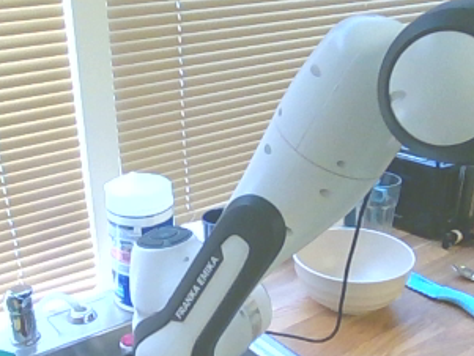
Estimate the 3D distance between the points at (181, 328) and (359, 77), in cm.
28.3
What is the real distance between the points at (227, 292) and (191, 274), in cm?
4.0
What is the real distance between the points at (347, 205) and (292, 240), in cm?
5.7
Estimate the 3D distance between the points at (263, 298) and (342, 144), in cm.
25.7
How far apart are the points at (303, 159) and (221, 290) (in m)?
0.141
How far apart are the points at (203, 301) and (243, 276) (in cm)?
5.2
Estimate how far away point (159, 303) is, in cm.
72.6
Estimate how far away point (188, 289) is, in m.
0.587
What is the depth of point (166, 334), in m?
0.614
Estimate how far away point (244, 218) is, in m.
0.537
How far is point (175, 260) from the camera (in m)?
0.707
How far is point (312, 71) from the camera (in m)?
0.498
